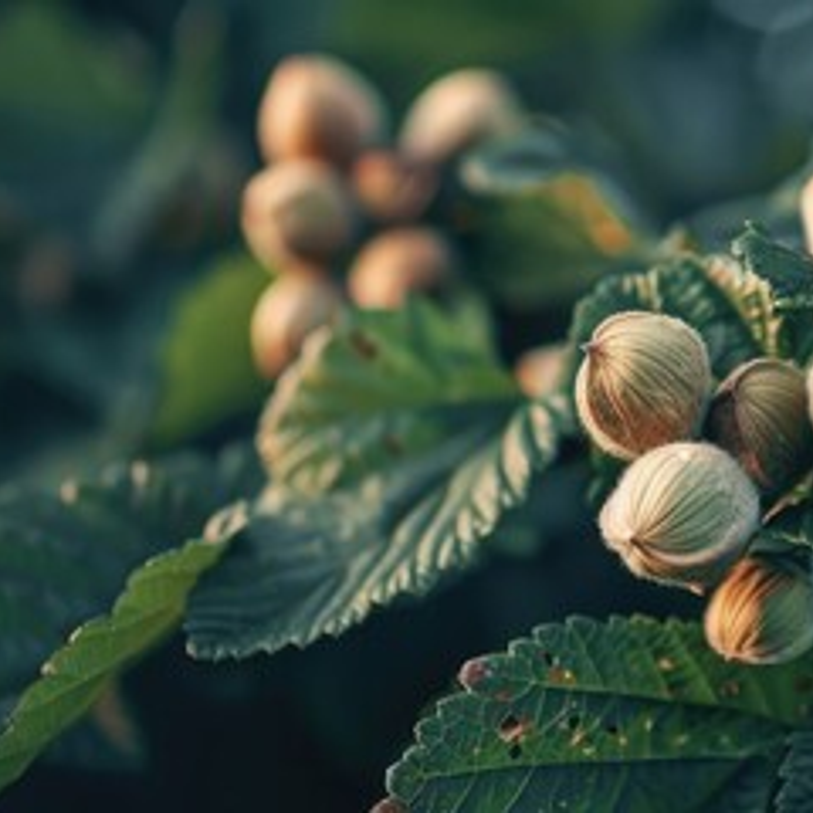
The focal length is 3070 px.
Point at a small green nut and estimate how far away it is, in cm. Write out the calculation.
Location: (682, 516)
Endpoints: (604, 536), (760, 496)
Span in pixels = √((760 − 604)² + (536 − 496)²) = 161 px
Physical span ≈ 1.7 cm
Distance from the camera = focal length × physical span / span in pixels = 3070 × 1.7 / 161 = 32.4 cm
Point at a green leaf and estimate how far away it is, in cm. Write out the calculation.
Location: (370, 536)
Endpoints: (191, 638), (570, 425)
Span in pixels = √((570 − 191)² + (638 − 425)²) = 435 px
Physical span ≈ 5.3 cm
Distance from the camera = focal length × physical span / span in pixels = 3070 × 5.3 / 435 = 37.4 cm
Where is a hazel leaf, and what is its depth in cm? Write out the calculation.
Location: (374, 479)
Endpoints: (204, 655), (489, 360)
Span in pixels = √((489 − 204)² + (655 − 360)²) = 410 px
Physical span ≈ 5.1 cm
Distance from the camera = focal length × physical span / span in pixels = 3070 × 5.1 / 410 = 38.2 cm
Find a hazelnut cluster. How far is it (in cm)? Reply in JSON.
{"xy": [760, 431], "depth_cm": 33.7}
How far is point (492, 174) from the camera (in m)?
0.422
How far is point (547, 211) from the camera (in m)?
0.430
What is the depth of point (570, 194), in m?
0.425
